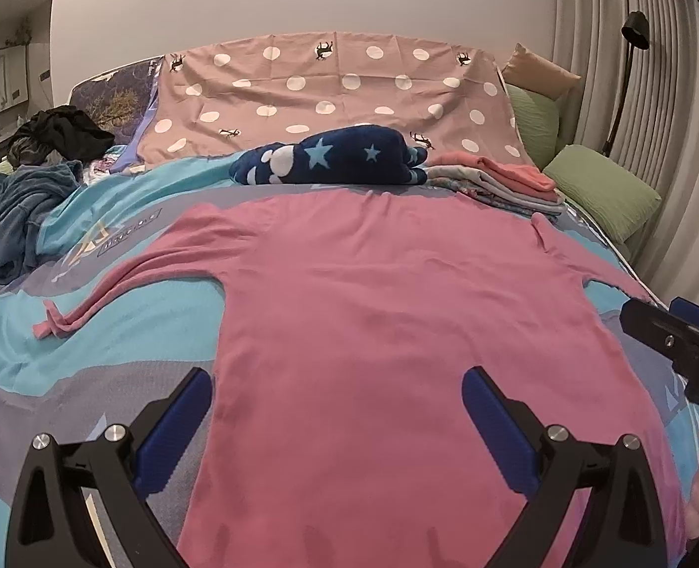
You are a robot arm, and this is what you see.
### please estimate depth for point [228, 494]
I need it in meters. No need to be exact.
about 0.13 meters

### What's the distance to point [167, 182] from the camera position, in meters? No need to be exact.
about 0.59 meters

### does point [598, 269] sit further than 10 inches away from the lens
yes

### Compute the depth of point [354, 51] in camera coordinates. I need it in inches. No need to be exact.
about 38 inches

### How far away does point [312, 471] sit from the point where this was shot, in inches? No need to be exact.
about 6 inches

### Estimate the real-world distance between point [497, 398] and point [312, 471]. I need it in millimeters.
about 116 millimeters

